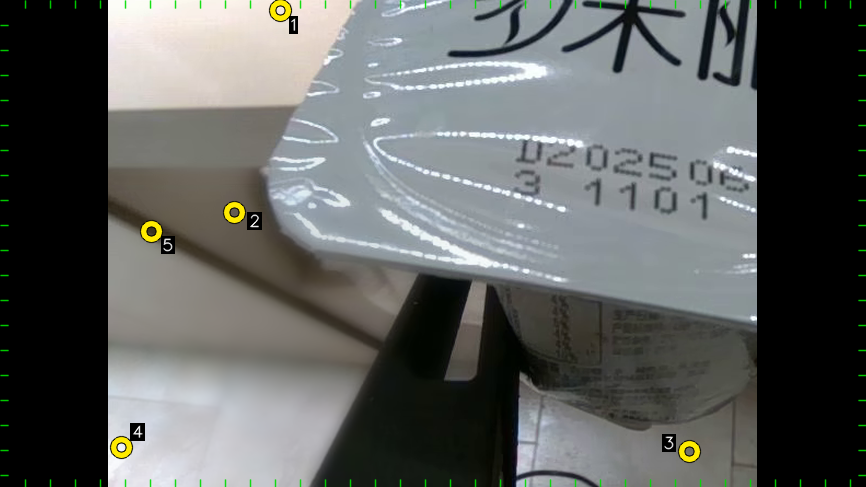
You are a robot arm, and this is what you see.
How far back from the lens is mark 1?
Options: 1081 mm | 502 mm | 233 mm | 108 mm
502 mm
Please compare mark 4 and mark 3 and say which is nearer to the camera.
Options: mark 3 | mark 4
mark 3
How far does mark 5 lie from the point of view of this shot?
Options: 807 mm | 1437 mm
807 mm
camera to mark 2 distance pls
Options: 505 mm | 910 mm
910 mm
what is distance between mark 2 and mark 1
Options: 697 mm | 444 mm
444 mm
